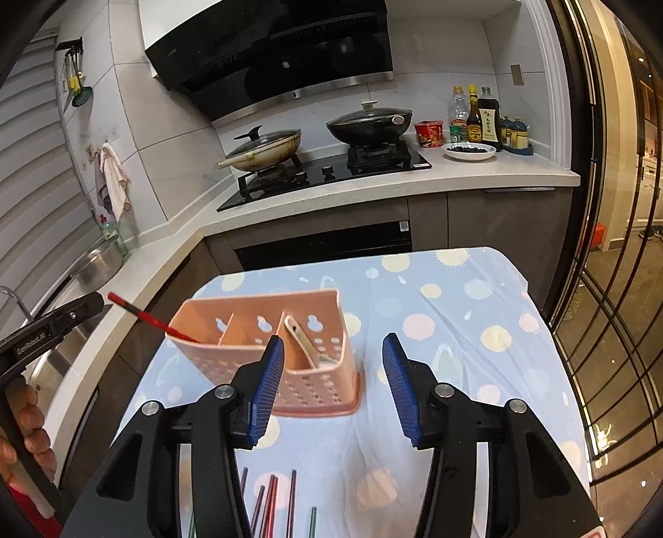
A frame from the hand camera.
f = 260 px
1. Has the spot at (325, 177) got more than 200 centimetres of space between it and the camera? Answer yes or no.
no
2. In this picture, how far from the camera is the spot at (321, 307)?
24.1 centimetres
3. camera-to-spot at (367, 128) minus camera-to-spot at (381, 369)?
44.9 centimetres
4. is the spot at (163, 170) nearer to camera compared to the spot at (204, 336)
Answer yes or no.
no
